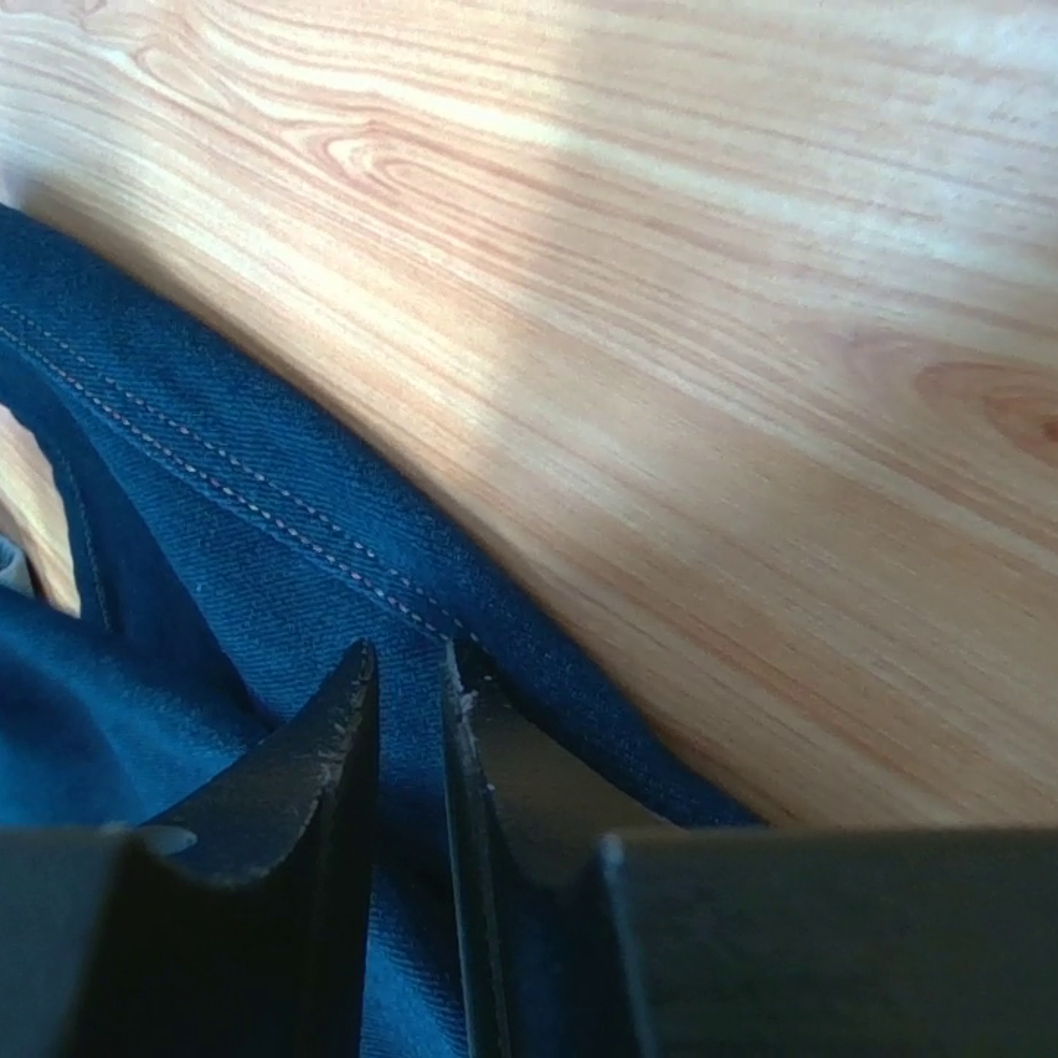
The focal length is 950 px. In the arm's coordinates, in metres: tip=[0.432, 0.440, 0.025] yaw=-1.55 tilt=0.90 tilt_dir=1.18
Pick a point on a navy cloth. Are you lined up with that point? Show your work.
Navy cloth: pixel (266, 553)
Going straight down, the gripper lands at: (417, 634)
Error right in the image ≈ -0.032 m
Error up in the image ≈ 0.003 m
Image right, in the arm's axes = (cos(yaw), sin(yaw)) = (cos(-1.55), sin(-1.55)) = (0.021, -1.000)
Image up, in the arm's axes = (-sin(yaw), cos(yaw)) = (1.000, 0.021)
Move = error right · image right + error up · image up = -0.032 · (0.021, -1.000) + 0.003 · (1.000, 0.021) = (0.002, 0.032) m
Goal = tip + move = (0.432, 0.440) + (0.002, 0.032) = (0.434, 0.472) m
Length of the move = √(0.002² + 0.032²) = 0.032 m
Lined up (within 0.02 m)? 0.032 ≥ 0.02, so no
